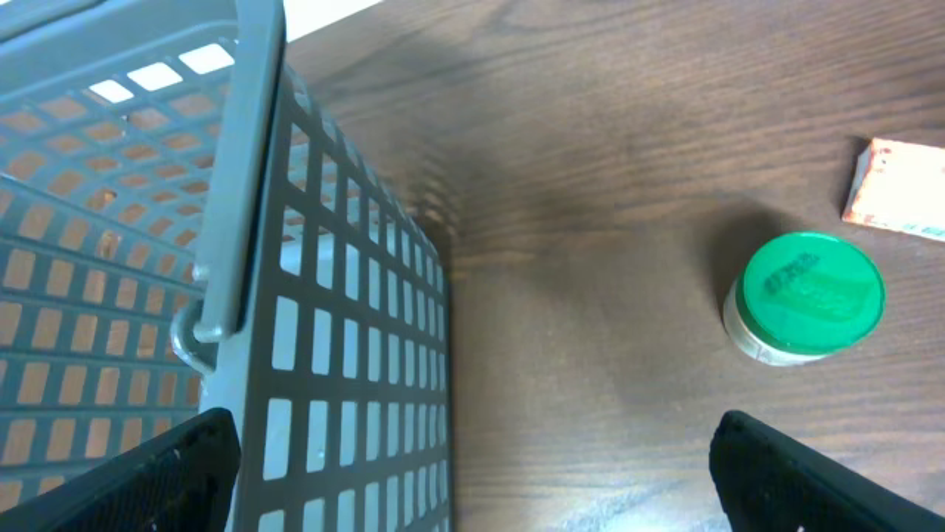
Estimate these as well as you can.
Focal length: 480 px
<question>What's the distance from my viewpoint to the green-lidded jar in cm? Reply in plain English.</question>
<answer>25.0 centimetres, roughly.</answer>
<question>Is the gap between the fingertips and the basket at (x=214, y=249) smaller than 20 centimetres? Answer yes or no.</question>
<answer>Yes</answer>
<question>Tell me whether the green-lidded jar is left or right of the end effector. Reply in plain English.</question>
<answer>I'd say right.</answer>
